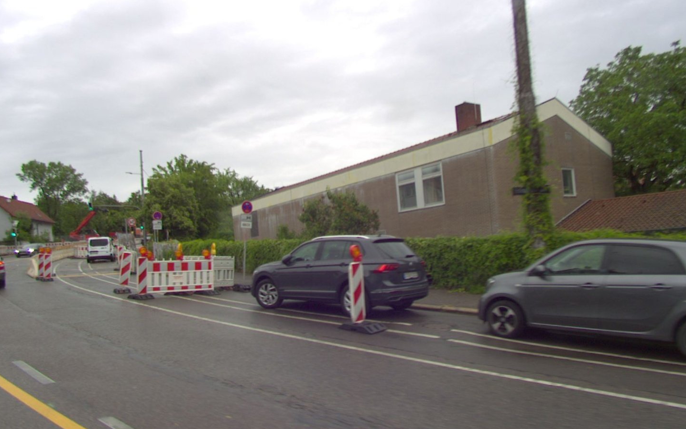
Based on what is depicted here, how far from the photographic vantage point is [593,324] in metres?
6.74

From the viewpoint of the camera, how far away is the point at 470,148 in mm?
22204

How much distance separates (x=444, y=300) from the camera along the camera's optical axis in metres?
11.2

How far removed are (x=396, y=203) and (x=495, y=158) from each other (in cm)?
626

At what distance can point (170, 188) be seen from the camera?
51.6 metres

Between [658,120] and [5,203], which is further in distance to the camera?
[5,203]

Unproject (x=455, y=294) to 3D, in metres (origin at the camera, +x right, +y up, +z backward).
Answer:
(2.79, -1.94, -11.94)

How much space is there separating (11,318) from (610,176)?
95.2 feet

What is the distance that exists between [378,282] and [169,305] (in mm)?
5839

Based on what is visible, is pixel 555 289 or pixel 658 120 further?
pixel 658 120

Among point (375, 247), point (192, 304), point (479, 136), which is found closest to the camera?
point (375, 247)

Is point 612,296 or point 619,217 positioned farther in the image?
point 619,217

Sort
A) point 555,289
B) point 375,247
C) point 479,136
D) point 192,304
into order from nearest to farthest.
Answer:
point 555,289
point 375,247
point 192,304
point 479,136

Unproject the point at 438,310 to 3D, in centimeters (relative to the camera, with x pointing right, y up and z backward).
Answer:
(204, -201, -1028)

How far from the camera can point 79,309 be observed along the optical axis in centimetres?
1135

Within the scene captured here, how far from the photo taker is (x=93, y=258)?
3366cm

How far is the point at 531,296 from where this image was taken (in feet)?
23.8

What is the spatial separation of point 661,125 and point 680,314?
25843 millimetres

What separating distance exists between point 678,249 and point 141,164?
54.3 metres

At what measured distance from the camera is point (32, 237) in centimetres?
6688

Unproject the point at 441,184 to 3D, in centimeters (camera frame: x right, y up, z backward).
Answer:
(478, 142, -2358)

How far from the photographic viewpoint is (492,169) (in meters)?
21.3

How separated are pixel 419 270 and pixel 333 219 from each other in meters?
6.72
